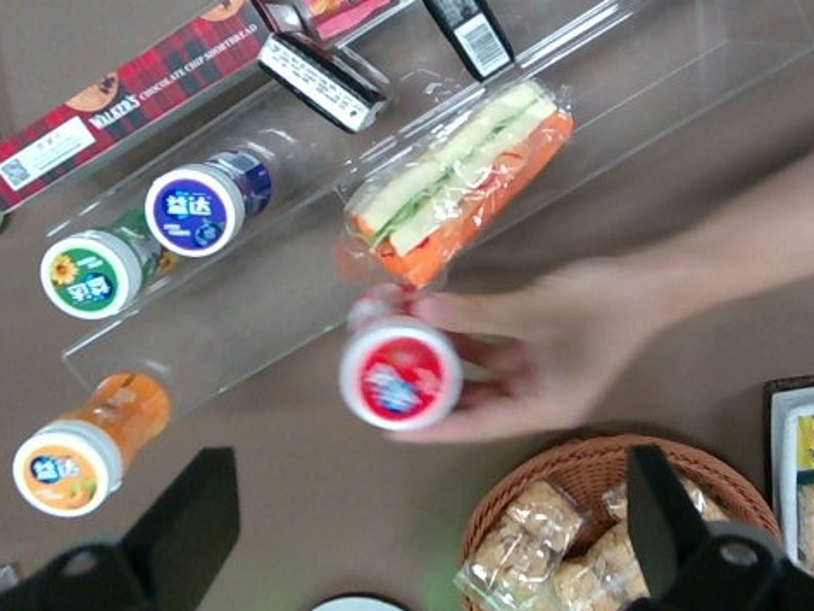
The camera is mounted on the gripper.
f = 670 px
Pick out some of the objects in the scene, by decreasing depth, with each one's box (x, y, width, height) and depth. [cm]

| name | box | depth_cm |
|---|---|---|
| black small box | [259, 33, 127, 100] | 40.4 |
| orange bottle | [12, 373, 159, 145] | 37.1 |
| wrapped sandwich | [347, 79, 226, 209] | 32.0 |

